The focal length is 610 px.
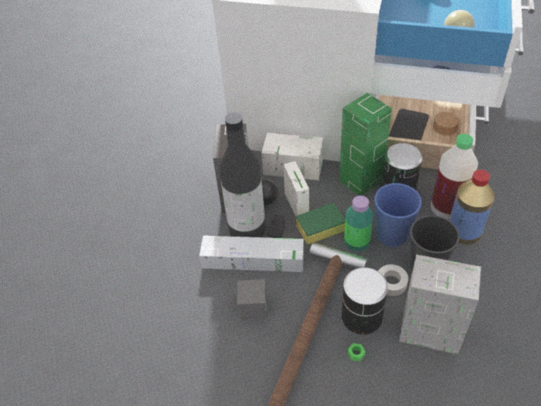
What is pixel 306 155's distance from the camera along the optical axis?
1.300 metres

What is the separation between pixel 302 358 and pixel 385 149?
0.468 m

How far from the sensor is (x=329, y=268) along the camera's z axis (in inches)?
45.62

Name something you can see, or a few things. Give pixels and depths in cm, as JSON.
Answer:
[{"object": "bottle", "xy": [241, 183], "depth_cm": 110.5}, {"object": "can", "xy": [402, 165], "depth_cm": 120.9}, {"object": "cup", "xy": [433, 238], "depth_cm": 116.7}]

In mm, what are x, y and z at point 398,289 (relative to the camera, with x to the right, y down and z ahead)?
(237, 159, 1127)

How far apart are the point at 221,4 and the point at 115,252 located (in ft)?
1.741

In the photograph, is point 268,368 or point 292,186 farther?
point 292,186

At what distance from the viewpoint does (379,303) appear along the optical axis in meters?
1.018

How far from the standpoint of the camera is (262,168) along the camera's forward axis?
4.521 ft

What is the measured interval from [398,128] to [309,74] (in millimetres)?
308

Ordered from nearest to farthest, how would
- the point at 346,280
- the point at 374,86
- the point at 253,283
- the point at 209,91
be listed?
the point at 346,280 < the point at 253,283 < the point at 374,86 < the point at 209,91

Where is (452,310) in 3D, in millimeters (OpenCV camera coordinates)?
(288, 169, 963)

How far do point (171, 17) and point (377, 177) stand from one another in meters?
0.878

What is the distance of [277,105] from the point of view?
4.265ft

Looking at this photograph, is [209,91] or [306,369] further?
[209,91]

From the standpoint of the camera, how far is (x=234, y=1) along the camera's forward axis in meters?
1.135

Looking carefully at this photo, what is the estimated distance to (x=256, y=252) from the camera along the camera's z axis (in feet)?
3.835

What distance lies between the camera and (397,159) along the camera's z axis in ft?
4.007
